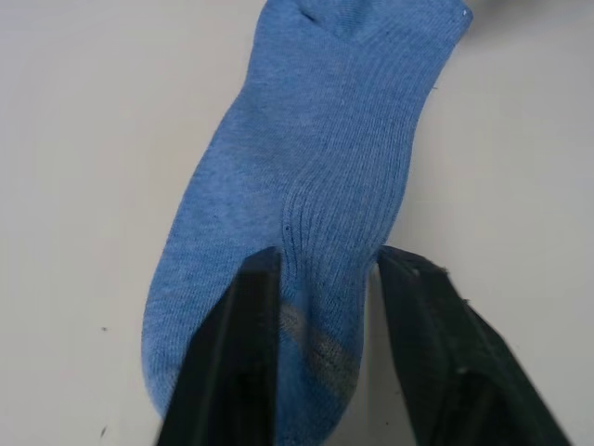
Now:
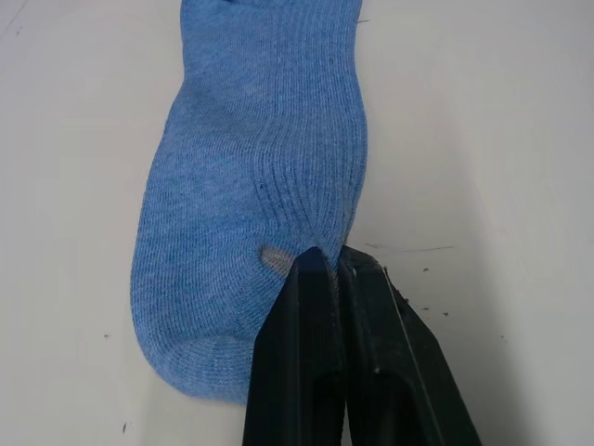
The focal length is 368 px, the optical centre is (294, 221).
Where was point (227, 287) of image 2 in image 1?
hidden
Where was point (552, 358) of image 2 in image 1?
out of view
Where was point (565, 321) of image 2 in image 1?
out of view
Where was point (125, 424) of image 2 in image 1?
[105, 428]
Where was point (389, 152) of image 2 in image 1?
[425, 237]
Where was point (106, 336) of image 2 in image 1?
[103, 329]
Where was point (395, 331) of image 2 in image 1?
on the gripper
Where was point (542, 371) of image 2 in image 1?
out of view
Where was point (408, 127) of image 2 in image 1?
[449, 217]
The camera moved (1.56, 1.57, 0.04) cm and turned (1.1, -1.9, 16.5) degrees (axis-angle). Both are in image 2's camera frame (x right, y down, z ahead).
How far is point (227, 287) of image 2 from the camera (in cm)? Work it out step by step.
Match in image 1: hidden, so can't triangulate
Depth by eye ~ 9.9 cm
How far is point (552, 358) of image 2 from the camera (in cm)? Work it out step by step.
Match in image 1: out of view, so can't triangulate
Depth by eye ~ 7.9 cm
